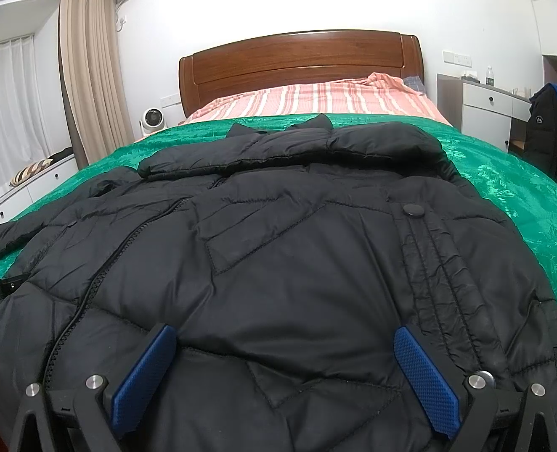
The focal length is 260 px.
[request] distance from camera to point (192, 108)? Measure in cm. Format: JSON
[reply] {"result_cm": 190.9}
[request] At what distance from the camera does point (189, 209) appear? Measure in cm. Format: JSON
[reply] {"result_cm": 18.2}
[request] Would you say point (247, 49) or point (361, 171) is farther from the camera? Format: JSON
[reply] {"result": "point (247, 49)"}
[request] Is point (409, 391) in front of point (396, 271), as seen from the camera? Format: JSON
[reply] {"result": true}
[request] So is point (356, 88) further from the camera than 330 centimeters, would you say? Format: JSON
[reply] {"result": false}
